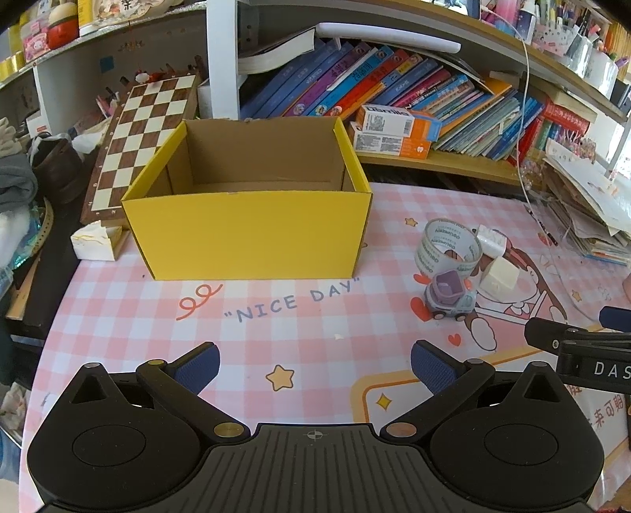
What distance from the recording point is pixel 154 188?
0.948ft

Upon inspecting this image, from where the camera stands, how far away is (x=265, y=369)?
0.850 feet

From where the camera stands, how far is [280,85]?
0.429 meters

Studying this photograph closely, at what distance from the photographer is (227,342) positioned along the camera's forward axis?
273 mm

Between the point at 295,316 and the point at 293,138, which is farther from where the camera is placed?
the point at 293,138

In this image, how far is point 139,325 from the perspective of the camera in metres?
0.272

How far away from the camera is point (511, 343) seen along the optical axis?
29.0cm

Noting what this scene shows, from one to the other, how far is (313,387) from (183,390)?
19.2 centimetres

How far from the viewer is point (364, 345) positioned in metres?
0.284

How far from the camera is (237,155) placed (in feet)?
1.365

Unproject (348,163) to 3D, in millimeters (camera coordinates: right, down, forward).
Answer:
(37, -124, 319)

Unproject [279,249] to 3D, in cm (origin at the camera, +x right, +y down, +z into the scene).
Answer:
(-3.8, -2.3, 29.3)

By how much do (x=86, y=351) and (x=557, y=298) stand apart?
2.099 feet

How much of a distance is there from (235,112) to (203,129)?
54 mm

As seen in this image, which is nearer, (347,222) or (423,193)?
(347,222)

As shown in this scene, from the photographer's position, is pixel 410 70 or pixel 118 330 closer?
pixel 118 330

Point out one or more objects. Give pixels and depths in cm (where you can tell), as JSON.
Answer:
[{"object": "pink checked mat", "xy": [118, 315], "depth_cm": 27.6}, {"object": "yellow box", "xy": [248, 233], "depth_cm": 27.4}, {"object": "tape roll", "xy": [448, 246]}, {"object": "white charger", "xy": [491, 238], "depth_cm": 37.5}, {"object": "cream block", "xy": [499, 276], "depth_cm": 32.4}, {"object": "toy truck", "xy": [450, 296], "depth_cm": 28.6}]

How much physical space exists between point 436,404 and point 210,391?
0.734 feet
